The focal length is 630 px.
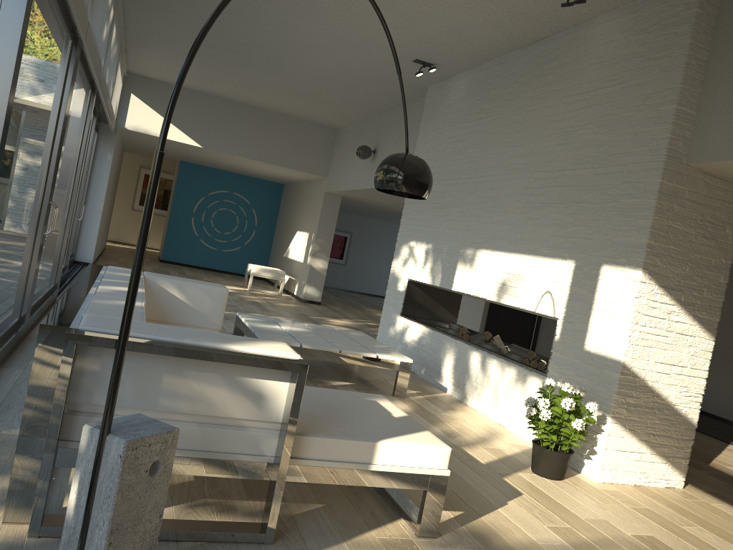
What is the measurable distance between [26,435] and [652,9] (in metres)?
4.15

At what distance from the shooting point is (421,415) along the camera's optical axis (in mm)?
4549

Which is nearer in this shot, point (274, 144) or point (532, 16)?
point (532, 16)

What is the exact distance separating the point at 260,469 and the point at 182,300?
2.02m

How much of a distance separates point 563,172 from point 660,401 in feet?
5.59

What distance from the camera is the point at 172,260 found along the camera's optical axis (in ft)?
44.4

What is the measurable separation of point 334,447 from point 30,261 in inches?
118

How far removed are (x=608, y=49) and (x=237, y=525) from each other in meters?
3.85

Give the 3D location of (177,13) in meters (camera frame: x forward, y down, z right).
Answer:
(6.41, -2.56, -1.91)

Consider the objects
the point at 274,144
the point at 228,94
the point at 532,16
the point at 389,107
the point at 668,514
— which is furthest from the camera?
the point at 274,144

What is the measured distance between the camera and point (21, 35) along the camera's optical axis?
2590 millimetres

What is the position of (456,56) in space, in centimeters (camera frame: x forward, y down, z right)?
(600, -199, 85)

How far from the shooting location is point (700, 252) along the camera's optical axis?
3871 millimetres

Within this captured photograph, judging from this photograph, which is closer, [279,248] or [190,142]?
[190,142]

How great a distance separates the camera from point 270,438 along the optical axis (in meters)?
2.26

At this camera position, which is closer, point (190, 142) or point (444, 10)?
point (444, 10)

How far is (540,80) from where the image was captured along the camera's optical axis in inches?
201

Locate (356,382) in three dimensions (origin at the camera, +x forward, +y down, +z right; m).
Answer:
(5.21, 0.95, -0.08)

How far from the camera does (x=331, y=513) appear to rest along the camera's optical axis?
2.57m

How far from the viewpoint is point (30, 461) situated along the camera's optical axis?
200 cm

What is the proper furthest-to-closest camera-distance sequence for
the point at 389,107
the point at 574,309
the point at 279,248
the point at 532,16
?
1. the point at 279,248
2. the point at 389,107
3. the point at 532,16
4. the point at 574,309

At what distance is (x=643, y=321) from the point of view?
377 cm

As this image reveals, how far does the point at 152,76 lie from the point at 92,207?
2.20 m
